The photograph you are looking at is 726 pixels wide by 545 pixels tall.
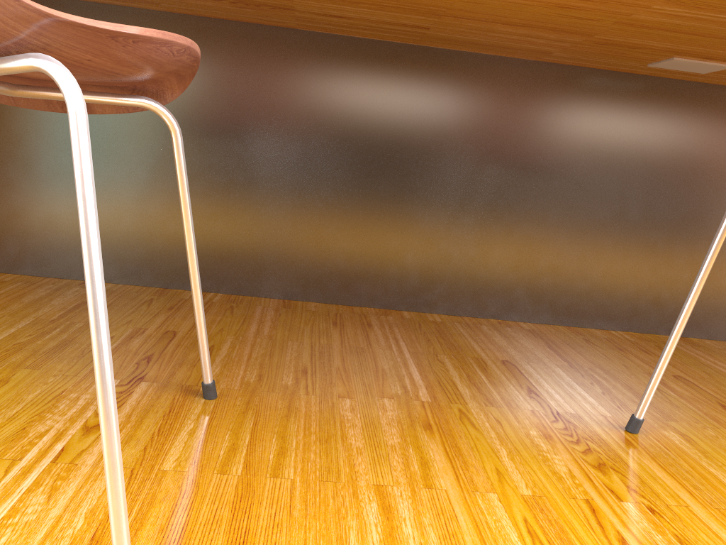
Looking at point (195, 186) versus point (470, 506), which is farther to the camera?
point (195, 186)

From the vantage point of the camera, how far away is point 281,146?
1302mm

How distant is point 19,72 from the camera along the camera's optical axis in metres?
0.44

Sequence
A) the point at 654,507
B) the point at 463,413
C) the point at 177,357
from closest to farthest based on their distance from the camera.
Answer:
1. the point at 654,507
2. the point at 463,413
3. the point at 177,357

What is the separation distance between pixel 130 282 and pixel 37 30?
3.17ft

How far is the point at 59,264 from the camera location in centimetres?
132

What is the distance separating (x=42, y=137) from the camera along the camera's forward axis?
1.27 m

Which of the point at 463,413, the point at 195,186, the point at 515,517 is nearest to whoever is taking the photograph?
the point at 515,517

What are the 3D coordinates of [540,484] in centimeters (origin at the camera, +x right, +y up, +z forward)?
(19, -23, 67)

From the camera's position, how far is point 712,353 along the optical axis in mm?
1328

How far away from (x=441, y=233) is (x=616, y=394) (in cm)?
51

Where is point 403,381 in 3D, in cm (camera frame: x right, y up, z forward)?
(6, -16, 94)

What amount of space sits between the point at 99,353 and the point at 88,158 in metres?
0.13

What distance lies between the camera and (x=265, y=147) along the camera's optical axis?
4.26 feet

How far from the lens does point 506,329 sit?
1326 mm

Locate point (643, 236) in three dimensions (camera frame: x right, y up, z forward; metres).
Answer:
(0.62, 0.08, 1.39)

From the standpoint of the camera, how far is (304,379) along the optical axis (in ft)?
2.96

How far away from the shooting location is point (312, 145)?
131 centimetres

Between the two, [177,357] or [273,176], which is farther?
[273,176]

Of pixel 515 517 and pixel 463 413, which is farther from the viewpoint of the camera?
pixel 463 413

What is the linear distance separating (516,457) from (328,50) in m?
0.89

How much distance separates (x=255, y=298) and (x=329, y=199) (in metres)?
0.26

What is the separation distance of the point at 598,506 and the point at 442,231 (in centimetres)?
79
